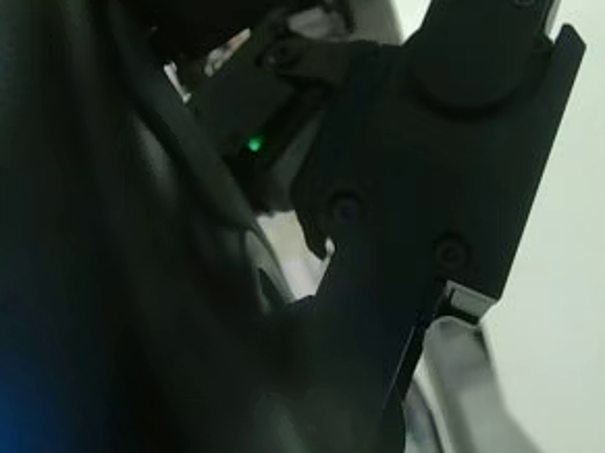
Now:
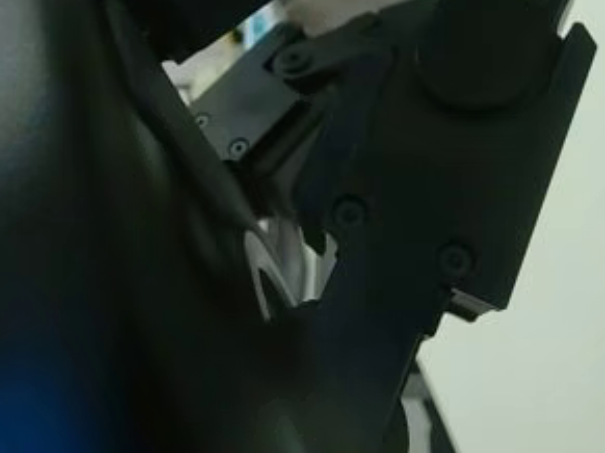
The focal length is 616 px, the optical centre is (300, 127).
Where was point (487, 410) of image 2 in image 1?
out of view
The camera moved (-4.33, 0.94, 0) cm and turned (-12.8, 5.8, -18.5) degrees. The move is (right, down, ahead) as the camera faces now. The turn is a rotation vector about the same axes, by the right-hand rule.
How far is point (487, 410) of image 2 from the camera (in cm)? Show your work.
In image 1: out of view, so can't triangulate
Estimated depth ≈ 60.7 cm
